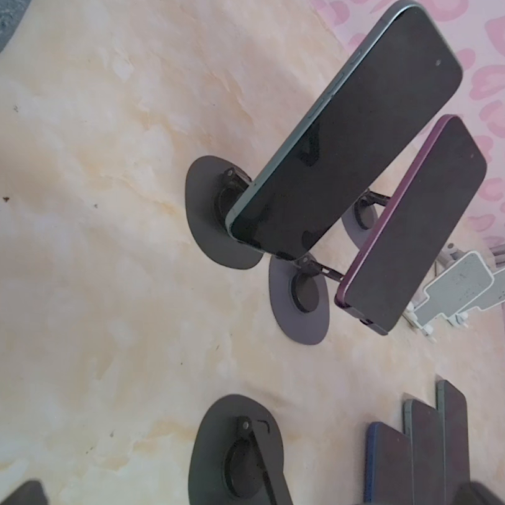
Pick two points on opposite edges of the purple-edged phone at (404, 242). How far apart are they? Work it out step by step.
True size ≈ 14.7 cm
Opposite edges: (359, 318), (470, 134)
Size in pixels = √((470 - 359)² + (318 - 134)²) = 215 px
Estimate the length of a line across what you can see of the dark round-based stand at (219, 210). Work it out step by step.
True size ≈ 8.1 cm
Opposite edges: (211, 156), (229, 267)
Size in pixels = √((229 - 211)² + (267 - 156)²) = 112 px
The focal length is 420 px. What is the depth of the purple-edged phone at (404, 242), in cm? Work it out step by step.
Depth = focal length × true size / size in pixels = 420 × 14.7 / 215 = 28.7 cm
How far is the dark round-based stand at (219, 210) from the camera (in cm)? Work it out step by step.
Depth = focal length × true size / size in pixels = 420 × 8.1 / 112 = 30.4 cm
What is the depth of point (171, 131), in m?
0.296
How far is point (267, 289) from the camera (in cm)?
33.1
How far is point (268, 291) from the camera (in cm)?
33.2
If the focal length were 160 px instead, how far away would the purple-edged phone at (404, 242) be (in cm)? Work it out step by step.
Depth = focal length × true size / size in pixels = 160 × 14.7 / 215 = 10.9 cm
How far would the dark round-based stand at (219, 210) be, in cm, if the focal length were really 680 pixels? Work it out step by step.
Depth = focal length × true size / size in pixels = 680 × 8.1 / 112 = 49.2 cm
